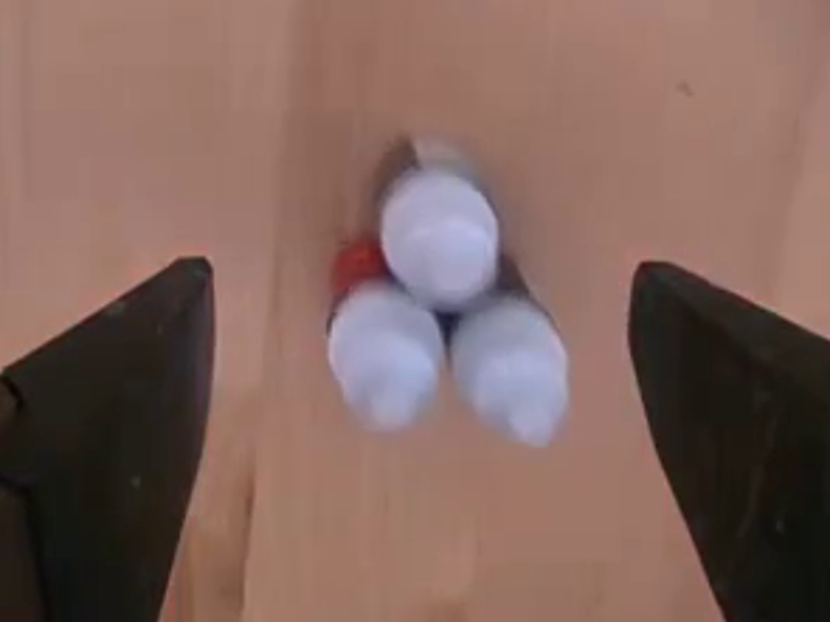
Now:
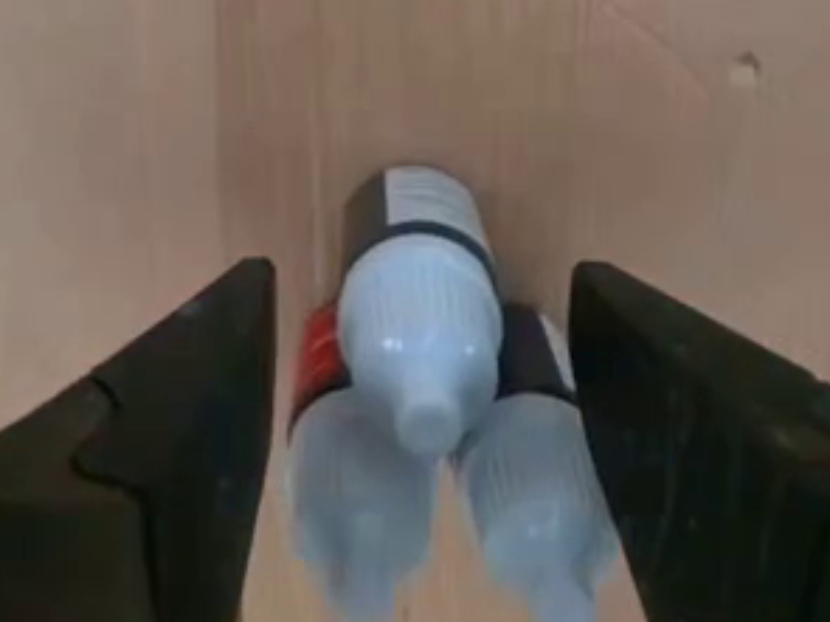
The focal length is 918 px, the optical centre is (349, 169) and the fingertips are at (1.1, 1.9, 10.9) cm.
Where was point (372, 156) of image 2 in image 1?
[401, 126]
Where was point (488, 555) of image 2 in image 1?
[478, 385]
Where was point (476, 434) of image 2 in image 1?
[476, 310]
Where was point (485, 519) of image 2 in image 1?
[477, 364]
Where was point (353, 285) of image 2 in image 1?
[390, 207]
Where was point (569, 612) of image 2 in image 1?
[538, 423]
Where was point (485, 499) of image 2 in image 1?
[477, 354]
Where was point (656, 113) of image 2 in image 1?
[615, 119]
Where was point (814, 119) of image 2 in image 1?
[727, 134]
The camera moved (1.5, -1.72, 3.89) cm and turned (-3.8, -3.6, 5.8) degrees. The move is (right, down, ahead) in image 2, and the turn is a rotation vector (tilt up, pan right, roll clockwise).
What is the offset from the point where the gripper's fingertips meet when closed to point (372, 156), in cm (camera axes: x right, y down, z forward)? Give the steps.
Match in image 1: (401, 126)
Lens distortion: small
Without the rotation = (401, 126) rotated by (3.8, 3.6, -5.8) degrees = (452, 56)
Disparity in y = 56 − 156 = -100 px
Pixels from centre = 56 − 169 = -113 px
Depth = (focal length × move down − pixels from centre × move ahead) ÷ disparity = (918 × (-1.72) − (-113) × 3.89) ÷ (-100) = (-1578.96 − (-439.57)) ÷ (-100) = -1139.39 ÷ (-100) = 11.4 cm
Right of the camera = (x − centre x) × depth ÷ focal length = (372 − 349) × 11.4 ÷ 918 = 0.3 cm
Down from the camera = (y − centre y) × depth ÷ focal length = (156 − 169) × 11.4 ÷ 918 = -0.2 cm
Offset = (right, down, depth) − fingertips = (0.3, -0.2, 11.4) − (1.1, 1.9, 10.9) = (-0.8, -2.1, 0.5) cm
Is that point where the fingertips would close? maybe
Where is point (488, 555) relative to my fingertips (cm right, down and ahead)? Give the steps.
Match in image 1: (478, 385)
Lens distortion: small
Without the rotation = (478, 385) rotated by (3.8, 3.6, -5.8) degrees = (553, 307)
Disparity in y = 307 − 555 = -248 px
Pixels from centre = 307 − 169 = 138 px
Depth = (focal length × move down − pixels from centre × move ahead) ÷ disparity = (918 × (-1.72) − 138 × 3.89) ÷ (-248) = (-1578.96 − 536.82) ÷ (-248) = -2115.78 ÷ (-248) = 8.5 cm
Right of the camera = (x − centre x) × depth ÷ focal length = (488 − 349) × 8.5 ÷ 918 = 1.3 cm
Down from the camera = (y − centre y) × depth ÷ focal length = (555 − 169) × 8.5 ÷ 918 = 3.6 cm
Offset = (right, down, depth) − fingertips = (1.3, 3.6, 8.5) − (1.1, 1.9, 10.9) = (0.2, 1.7, -2.4) cm
Is that point where the fingertips would close? maybe
